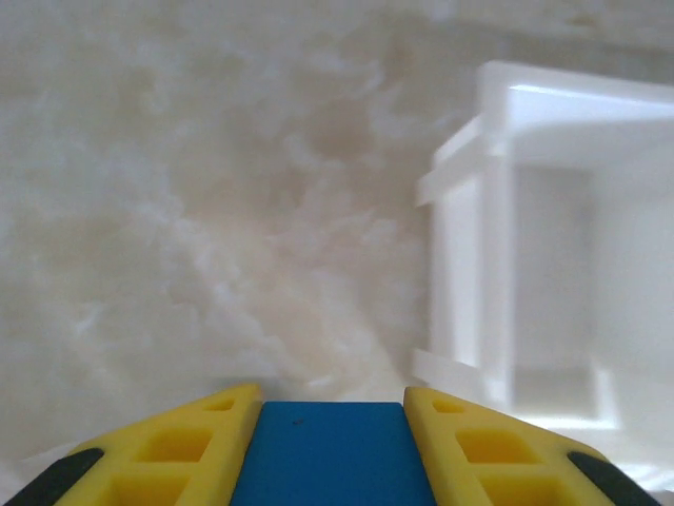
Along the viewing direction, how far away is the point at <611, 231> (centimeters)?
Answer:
The depth is 23.7 centimeters.
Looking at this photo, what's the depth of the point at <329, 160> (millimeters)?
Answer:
Somewhere near 227 millimeters.
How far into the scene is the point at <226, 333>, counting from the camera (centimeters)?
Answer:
Close to 21.0 centimeters.
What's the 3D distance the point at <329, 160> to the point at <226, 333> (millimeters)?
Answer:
My estimate is 106 millimeters.
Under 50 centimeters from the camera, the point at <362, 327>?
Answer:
Yes
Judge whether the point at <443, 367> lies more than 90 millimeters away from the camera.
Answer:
Yes
